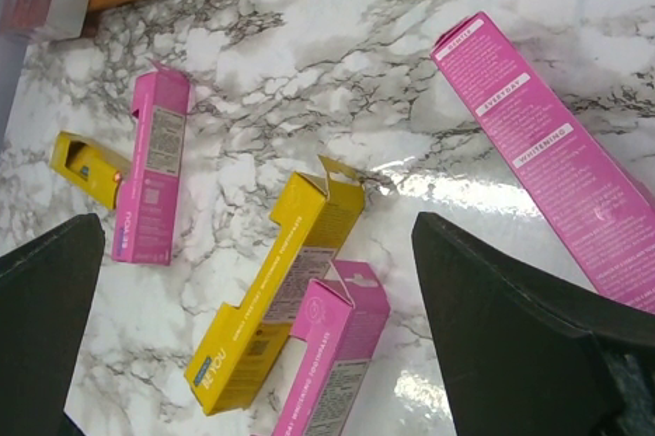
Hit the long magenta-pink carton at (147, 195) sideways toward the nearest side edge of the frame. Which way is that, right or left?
left
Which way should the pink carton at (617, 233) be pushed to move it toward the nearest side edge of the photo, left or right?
right
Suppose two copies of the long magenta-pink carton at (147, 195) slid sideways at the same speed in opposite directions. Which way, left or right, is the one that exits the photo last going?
right
